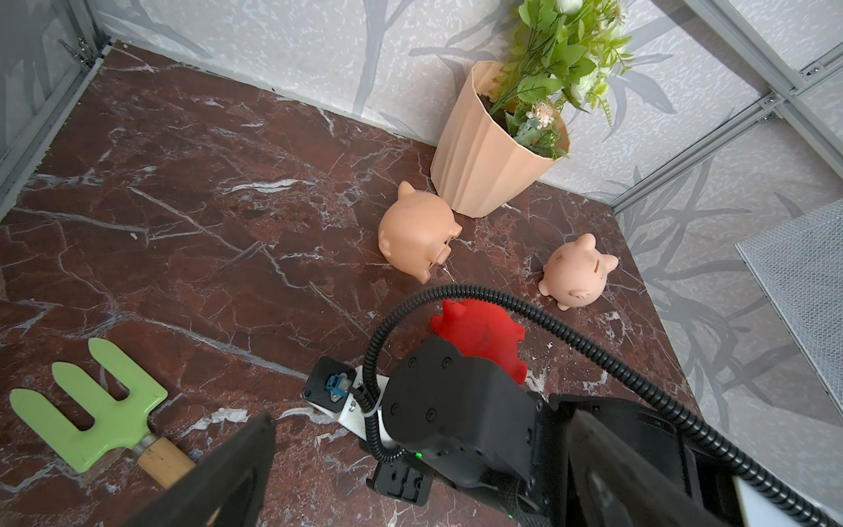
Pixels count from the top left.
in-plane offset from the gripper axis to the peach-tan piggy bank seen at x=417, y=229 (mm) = 2 to the left, 51 down
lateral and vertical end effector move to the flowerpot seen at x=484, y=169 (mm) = 102 to the right, 1 up
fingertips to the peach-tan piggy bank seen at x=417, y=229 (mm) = 305
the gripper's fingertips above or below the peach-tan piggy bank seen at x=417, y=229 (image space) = below
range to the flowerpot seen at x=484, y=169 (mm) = 461
